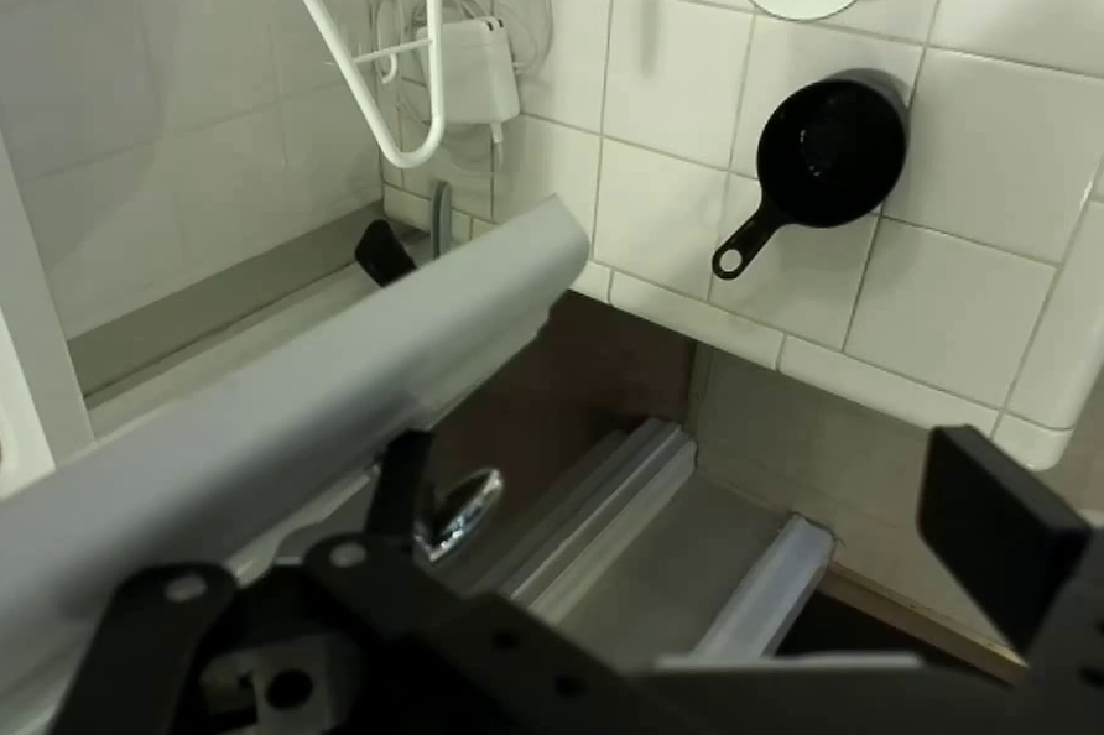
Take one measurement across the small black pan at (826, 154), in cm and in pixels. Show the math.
Physical size ≈ 8.4 cm
Edge pixels: (774, 109), (831, 228)
Size in pixels = √((831 − 774)² + (228 − 109)²) = 132 px
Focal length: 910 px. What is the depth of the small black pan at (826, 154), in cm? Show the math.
Distance from the camera = focal length × physical size ÷ size in pixels = 910 × 8.4 ÷ 132 = 57.9 cm
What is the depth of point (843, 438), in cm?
185.6
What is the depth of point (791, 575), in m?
1.930
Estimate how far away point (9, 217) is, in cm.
32.0
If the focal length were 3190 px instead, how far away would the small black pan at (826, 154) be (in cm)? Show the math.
Distance from the camera = focal length × physical size ÷ size in pixels = 3190 × 8.4 ÷ 132 = 203.0 cm
